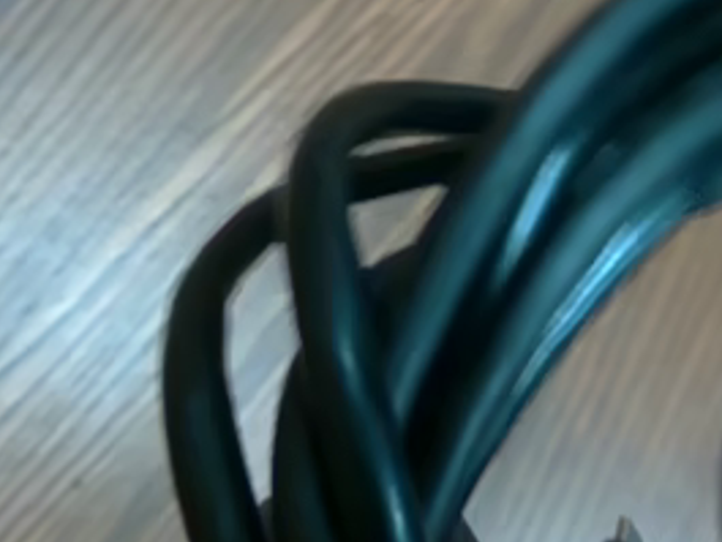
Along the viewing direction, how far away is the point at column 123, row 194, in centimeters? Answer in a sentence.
From the viewpoint of this photo, the point at column 123, row 194 is 35.6 cm away.
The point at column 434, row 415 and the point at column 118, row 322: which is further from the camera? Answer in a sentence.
Of the point at column 434, row 415 and the point at column 118, row 322, the one with the larger depth is the point at column 118, row 322.
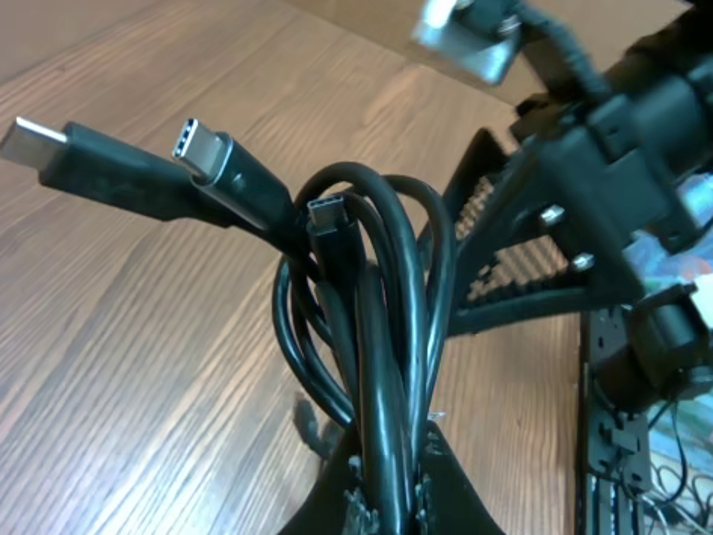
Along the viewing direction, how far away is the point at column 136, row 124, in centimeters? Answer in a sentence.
From the viewpoint of this photo, the point at column 136, row 124 is 61.9 cm away.
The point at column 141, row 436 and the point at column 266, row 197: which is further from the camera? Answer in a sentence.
Of the point at column 141, row 436 and the point at column 266, row 197, the one with the larger depth is the point at column 141, row 436.
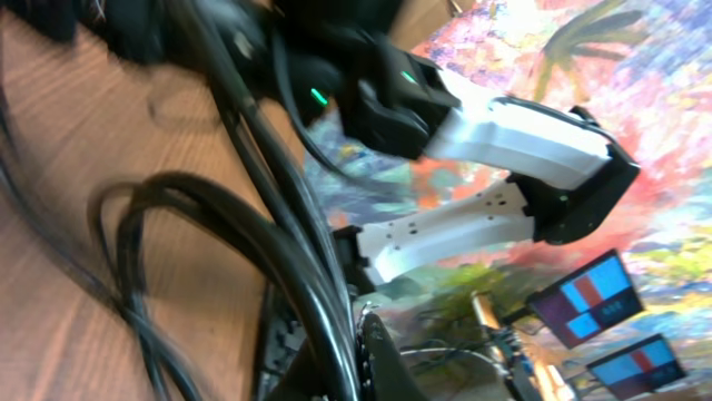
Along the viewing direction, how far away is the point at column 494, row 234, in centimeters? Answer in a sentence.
From the viewpoint of this photo, the point at column 494, row 234 is 41.0 cm away.
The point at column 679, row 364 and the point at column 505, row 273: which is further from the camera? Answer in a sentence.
Of the point at column 679, row 364 and the point at column 505, row 273, the one with the larger depth is the point at column 679, row 364.
